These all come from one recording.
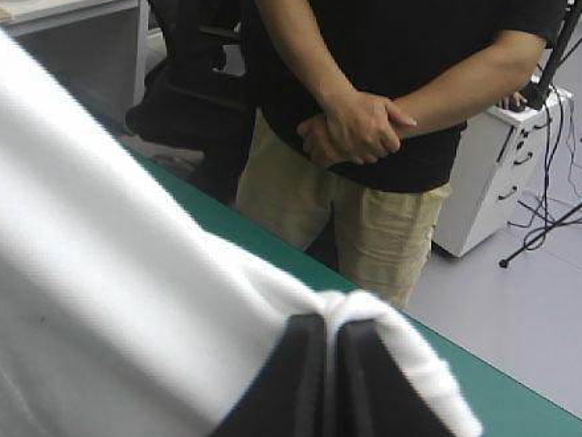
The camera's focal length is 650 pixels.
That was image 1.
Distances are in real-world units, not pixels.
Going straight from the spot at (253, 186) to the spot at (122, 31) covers 50.6 inches.
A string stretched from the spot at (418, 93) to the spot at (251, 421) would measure 35.9 inches.
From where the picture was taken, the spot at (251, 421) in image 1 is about 3.3 inches away.
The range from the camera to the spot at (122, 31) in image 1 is 89.6 inches.
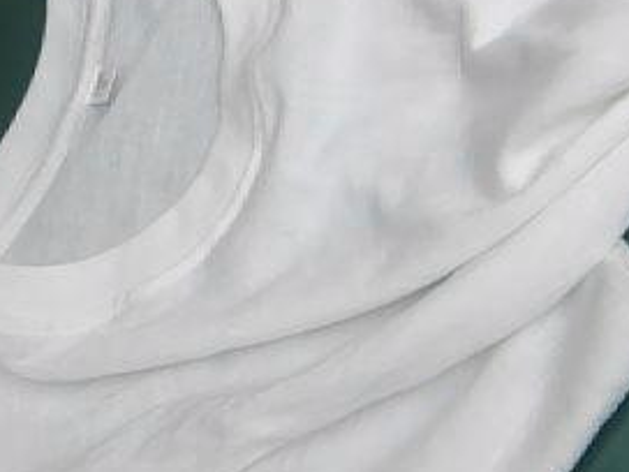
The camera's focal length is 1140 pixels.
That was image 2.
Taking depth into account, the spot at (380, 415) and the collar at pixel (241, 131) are 4.5 inches apart.
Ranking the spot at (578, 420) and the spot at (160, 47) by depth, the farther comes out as the spot at (160, 47).
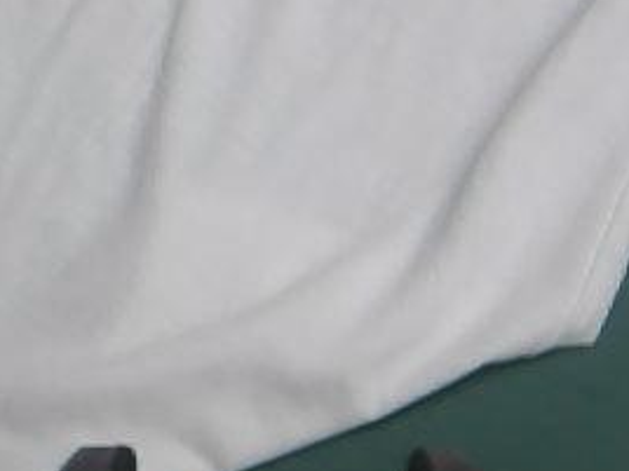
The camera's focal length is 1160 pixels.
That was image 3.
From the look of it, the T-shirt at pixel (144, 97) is 15.0 inches from the camera.
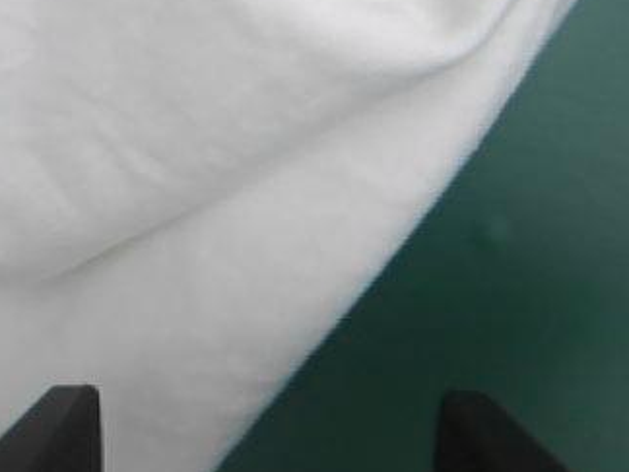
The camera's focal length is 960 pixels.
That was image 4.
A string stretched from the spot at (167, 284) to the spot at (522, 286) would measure 2.3 inches.
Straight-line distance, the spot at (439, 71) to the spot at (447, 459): 2.5 inches.
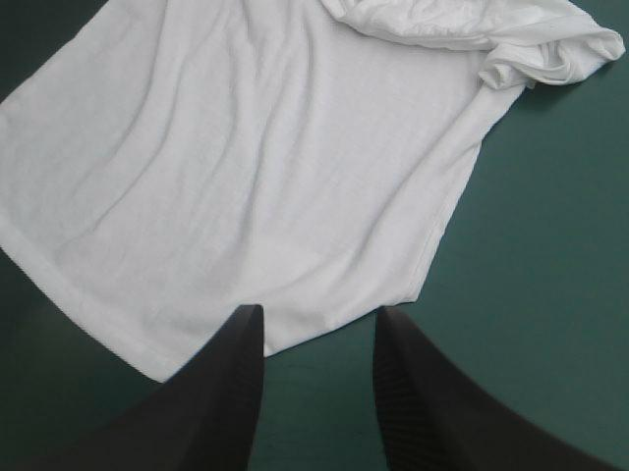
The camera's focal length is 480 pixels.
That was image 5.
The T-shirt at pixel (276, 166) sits 16.7 inches from the camera.
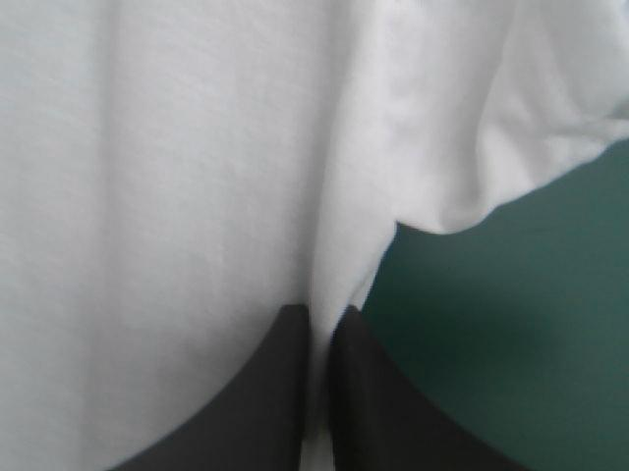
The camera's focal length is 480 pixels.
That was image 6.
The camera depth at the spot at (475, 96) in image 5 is 16.8 inches.
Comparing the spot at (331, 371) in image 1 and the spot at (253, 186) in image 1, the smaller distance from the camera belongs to the spot at (331, 371) in image 1.
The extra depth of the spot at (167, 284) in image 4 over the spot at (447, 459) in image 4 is 1.8 inches.
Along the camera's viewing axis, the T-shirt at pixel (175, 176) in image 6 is 5.0 inches out.
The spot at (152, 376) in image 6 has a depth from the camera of 5.2 inches.
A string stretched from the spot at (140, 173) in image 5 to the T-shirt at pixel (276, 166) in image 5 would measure 4.8 inches.
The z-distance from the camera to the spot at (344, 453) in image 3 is 13.5 inches.
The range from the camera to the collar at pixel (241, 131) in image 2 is 15.8 inches.
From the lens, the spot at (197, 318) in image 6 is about 5.1 inches away.
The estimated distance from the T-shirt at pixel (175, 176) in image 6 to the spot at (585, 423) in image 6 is 4.8 inches.
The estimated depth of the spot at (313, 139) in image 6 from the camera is 4.9 inches.
